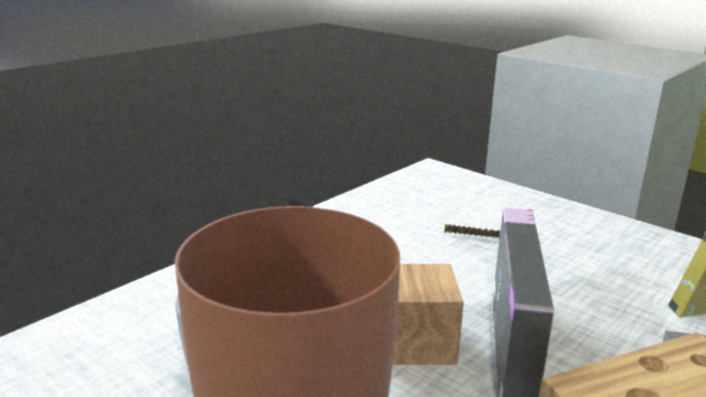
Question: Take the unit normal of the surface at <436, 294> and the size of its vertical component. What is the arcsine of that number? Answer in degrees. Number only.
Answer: 90

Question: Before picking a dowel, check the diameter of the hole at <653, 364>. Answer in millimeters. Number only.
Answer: 12

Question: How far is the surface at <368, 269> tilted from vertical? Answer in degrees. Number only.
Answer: 1

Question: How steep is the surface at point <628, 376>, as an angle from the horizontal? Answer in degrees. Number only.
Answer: 0

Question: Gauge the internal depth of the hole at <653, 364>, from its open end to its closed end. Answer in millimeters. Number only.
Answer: 6

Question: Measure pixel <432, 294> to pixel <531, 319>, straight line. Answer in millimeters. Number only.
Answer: 63

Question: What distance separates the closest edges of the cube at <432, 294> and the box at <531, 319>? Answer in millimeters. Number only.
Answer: 21

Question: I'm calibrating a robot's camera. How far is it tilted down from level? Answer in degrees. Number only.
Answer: 24

